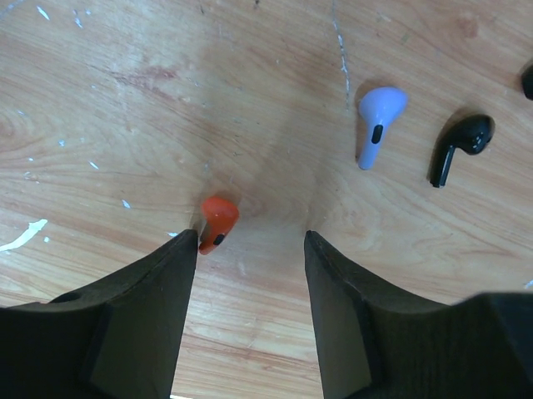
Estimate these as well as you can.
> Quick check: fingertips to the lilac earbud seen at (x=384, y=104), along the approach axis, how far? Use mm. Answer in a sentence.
To be level with the lilac earbud seen at (x=384, y=104), the gripper must still advance 16 millimetres.
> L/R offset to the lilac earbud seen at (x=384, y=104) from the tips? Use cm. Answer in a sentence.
The horizontal offset in the image from the tool tip to the lilac earbud seen at (x=384, y=104) is 4.8 centimetres right.
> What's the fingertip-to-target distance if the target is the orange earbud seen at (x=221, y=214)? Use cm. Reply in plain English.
Straight-line range from the fingertips to the orange earbud seen at (x=221, y=214): 1.9 centimetres.
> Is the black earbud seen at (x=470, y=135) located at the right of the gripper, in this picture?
yes
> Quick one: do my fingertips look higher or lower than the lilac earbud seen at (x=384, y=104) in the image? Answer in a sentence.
The fingertips are lower in the image.
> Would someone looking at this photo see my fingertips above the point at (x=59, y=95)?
No.
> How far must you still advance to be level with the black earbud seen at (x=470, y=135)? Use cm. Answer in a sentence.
The black earbud seen at (x=470, y=135) lies ahead of the gripper tips, along the gripper axis, by 1.4 centimetres.
